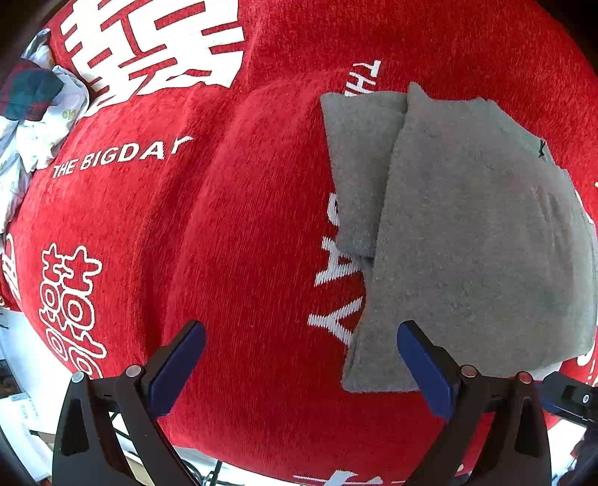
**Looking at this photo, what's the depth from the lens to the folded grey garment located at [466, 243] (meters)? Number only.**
0.134

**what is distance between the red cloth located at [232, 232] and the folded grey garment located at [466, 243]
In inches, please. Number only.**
7.2

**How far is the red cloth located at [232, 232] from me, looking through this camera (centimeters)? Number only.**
18.2

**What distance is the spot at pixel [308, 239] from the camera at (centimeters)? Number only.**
17.0

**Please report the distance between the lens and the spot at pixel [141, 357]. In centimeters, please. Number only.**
16.7

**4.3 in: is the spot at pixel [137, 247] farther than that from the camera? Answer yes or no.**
yes

